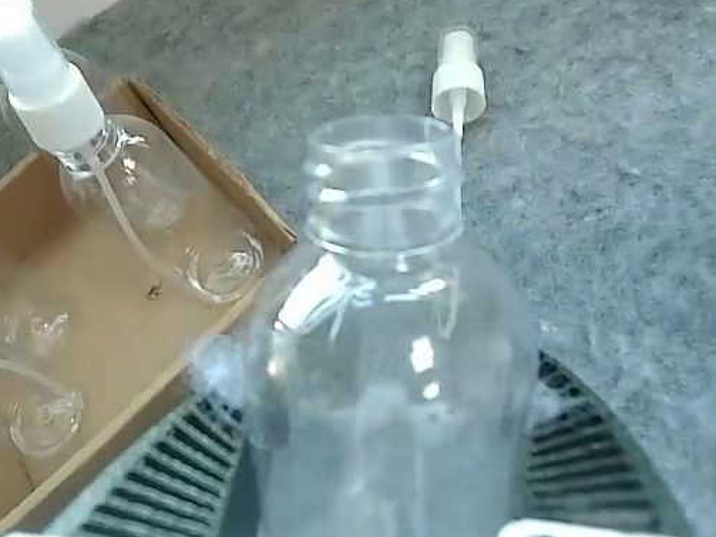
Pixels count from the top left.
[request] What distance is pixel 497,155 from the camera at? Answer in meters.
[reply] That's 0.274 m.
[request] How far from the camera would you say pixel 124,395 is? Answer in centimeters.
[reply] The camera is 27.1 cm from pixel 124,395.
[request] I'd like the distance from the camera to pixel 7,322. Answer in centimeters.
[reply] 29.6 cm, roughly.
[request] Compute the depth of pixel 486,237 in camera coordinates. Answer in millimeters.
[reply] Depth: 259 mm.
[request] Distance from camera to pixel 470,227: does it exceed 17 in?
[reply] No
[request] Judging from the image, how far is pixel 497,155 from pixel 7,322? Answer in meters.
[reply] Close to 0.236 m.
